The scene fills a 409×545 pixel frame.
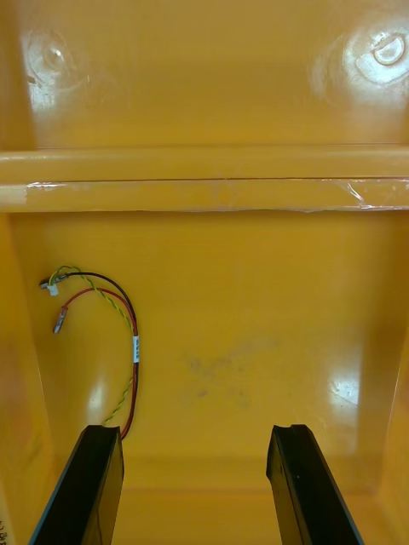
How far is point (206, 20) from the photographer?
20.2cm

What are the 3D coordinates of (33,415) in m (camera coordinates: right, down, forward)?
(-0.135, 0.118, 0.276)

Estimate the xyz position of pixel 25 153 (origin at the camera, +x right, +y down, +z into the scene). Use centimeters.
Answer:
(-8.7, -6.0, 16.9)

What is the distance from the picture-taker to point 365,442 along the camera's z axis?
0.974 feet

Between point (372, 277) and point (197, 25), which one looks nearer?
point (197, 25)

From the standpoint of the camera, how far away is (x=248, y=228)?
241 mm

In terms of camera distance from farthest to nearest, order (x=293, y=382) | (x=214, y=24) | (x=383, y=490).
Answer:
(x=383, y=490)
(x=293, y=382)
(x=214, y=24)

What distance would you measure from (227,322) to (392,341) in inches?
5.26

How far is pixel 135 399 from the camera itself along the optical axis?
285 millimetres

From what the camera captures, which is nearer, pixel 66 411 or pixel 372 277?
pixel 372 277

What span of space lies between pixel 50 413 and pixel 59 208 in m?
0.20

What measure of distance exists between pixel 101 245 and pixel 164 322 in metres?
0.08

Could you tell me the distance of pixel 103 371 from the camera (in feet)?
0.92

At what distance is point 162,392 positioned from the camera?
28.4 cm

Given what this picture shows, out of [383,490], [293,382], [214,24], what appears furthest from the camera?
[383,490]

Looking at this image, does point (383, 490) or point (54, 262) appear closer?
point (54, 262)

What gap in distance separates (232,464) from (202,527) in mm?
57

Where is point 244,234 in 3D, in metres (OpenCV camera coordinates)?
(0.034, -0.027, 0.242)

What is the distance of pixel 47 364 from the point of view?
0.28m

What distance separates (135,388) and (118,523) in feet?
0.41

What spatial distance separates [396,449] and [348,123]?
266 millimetres

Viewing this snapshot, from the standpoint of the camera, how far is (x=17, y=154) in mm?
169

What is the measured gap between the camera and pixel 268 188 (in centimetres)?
17.0
